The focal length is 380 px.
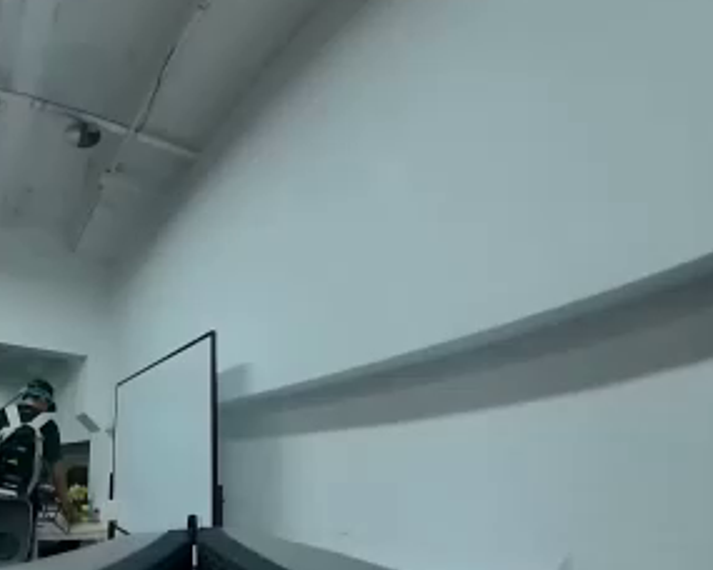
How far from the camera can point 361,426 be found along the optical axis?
1.196 metres

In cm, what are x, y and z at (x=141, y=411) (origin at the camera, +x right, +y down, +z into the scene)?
(-107.9, 64.9, 164.2)

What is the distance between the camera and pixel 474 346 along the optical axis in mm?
1010

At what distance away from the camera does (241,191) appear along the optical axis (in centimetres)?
177.0

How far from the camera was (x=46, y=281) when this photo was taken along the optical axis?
2501mm

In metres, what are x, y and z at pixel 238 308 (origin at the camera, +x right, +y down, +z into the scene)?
(-0.482, 0.093, 1.530)

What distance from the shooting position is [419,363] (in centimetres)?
114.4

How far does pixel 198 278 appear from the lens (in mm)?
1861

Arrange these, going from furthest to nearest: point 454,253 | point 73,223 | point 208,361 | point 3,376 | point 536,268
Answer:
point 3,376 → point 73,223 → point 208,361 → point 454,253 → point 536,268

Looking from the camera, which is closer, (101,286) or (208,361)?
(208,361)

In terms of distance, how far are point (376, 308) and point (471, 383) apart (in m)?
0.322

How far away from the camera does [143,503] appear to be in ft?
4.524

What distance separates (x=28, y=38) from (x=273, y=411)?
222.1 cm

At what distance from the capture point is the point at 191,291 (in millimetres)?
1875

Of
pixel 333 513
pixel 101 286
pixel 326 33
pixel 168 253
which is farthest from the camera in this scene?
pixel 101 286

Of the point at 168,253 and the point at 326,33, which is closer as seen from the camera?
the point at 326,33

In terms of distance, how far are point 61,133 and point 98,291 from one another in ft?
5.193

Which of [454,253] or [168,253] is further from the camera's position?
[168,253]

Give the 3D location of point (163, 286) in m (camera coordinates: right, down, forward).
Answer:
(-1.192, -0.021, 2.173)

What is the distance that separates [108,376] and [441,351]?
295.6 cm

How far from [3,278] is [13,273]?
0.105 metres

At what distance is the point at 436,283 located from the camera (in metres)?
0.990

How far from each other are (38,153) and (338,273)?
2327 millimetres
